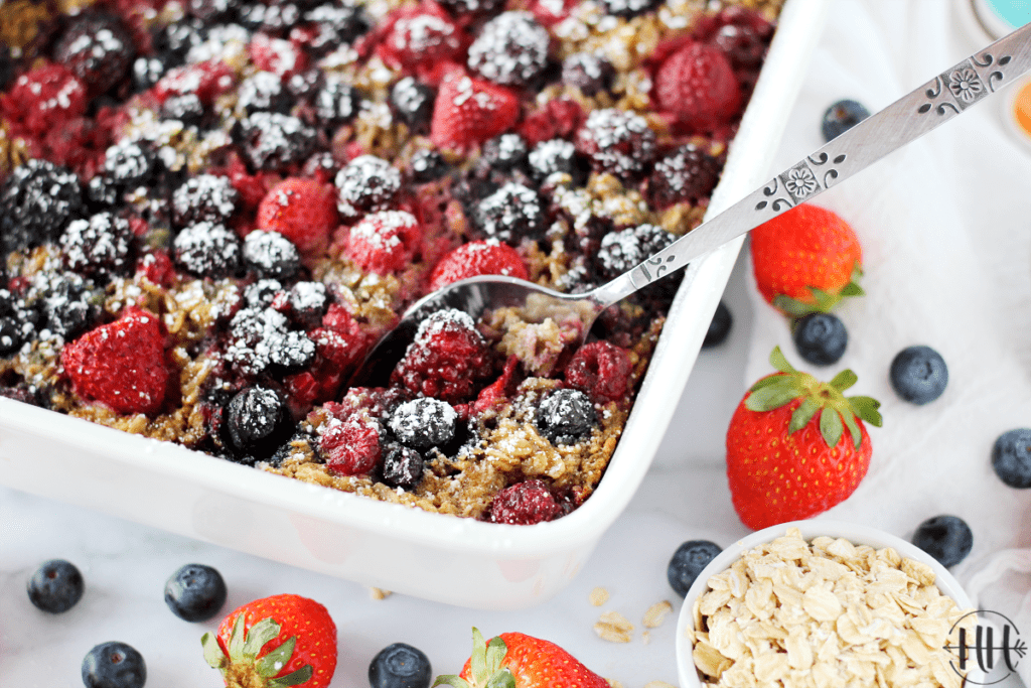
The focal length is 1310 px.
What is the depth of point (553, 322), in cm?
33.1
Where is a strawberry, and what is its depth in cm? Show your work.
Location: (797, 444)
Edge pixels: (743, 521), (849, 371)
Apparent size = √((849 - 743)² + (521 - 371)²) = 184 px
True size ≈ 4.7 cm
Distance = focal length · true size / apparent size = 1310 · 4.7 / 184 = 33.5 cm
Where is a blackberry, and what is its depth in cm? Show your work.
Location: (509, 49)
Edge pixels: (470, 69), (547, 30)
Apparent size = √((547 - 470)² + (69 - 30)²) = 86 px
True size ≈ 2.4 cm
Distance = focal length · true size / apparent size = 1310 · 2.4 / 86 = 36.6 cm
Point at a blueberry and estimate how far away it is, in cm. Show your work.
Location: (195, 592)
Edge pixels: (165, 597), (225, 587)
Apparent size = √((225 - 165)² + (597 - 587)²) = 61 px
True size ≈ 1.6 cm
Distance = focal length · true size / apparent size = 1310 · 1.6 / 61 = 34.4 cm
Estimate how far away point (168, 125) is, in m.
0.37
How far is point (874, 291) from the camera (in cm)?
37.7
